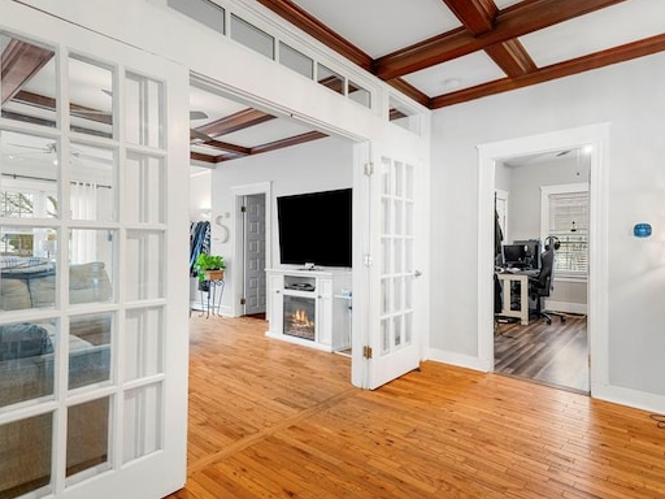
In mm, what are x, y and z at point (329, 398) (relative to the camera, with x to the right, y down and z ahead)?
(-15, 1188, 3029)

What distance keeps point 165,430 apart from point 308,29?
253 centimetres

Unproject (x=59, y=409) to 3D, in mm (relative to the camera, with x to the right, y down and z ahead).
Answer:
(-1059, 626, 1567)

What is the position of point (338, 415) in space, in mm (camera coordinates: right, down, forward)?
(52, 1191, 2722)

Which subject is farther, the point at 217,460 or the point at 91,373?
the point at 217,460

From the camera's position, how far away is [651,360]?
264 cm

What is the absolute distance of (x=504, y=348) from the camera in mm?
4238

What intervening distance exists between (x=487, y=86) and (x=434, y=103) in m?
0.56

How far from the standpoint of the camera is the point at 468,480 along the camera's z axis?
1917 millimetres

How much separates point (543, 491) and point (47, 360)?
90.8 inches

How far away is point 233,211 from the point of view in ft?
21.3

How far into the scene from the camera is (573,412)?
8.64 feet

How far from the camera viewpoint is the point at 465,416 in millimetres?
2626

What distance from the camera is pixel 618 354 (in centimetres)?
278

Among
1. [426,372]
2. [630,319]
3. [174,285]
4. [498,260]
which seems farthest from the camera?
[498,260]

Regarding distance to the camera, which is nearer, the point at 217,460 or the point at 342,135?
the point at 217,460

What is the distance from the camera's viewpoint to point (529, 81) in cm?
317

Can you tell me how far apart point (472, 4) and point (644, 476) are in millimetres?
2809

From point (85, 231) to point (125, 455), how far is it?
101 cm

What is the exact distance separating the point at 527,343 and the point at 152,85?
14.9ft

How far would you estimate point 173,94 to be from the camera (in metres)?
1.87

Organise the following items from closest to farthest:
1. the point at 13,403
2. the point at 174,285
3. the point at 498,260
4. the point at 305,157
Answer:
the point at 13,403, the point at 174,285, the point at 305,157, the point at 498,260

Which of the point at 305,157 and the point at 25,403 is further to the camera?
the point at 305,157
